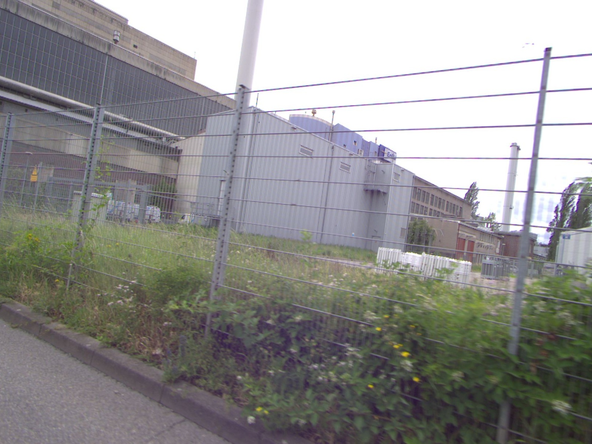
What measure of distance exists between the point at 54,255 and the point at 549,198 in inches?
231

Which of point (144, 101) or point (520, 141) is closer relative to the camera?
point (520, 141)

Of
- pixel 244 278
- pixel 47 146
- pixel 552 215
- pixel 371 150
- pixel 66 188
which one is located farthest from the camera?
pixel 47 146

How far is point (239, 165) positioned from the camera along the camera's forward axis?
3496 mm

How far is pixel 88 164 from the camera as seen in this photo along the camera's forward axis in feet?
16.1

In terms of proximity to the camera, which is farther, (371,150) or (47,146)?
(47,146)

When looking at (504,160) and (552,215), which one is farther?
(504,160)

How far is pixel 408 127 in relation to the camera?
7.98 feet

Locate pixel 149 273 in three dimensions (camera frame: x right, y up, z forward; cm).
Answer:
(-180, -61, 459)

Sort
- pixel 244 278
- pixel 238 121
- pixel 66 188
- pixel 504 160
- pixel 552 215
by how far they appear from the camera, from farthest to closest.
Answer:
pixel 66 188, pixel 244 278, pixel 238 121, pixel 504 160, pixel 552 215

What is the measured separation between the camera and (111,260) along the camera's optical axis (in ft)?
17.4

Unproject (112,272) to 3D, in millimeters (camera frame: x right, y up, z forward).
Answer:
(-2291, -612, 4699)

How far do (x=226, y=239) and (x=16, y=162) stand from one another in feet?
15.0

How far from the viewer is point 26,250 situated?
16.3 ft

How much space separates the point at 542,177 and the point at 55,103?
75.9m

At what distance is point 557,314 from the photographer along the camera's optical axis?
2.20 metres

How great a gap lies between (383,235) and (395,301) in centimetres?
4544

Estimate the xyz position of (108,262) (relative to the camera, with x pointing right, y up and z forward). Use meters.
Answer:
(-2.48, -0.52, 4.96)

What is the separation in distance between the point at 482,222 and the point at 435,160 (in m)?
0.51

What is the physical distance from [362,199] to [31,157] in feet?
149

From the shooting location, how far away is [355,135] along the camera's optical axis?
2.86 meters

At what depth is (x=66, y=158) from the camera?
207 inches

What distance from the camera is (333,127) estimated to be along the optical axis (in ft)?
9.68
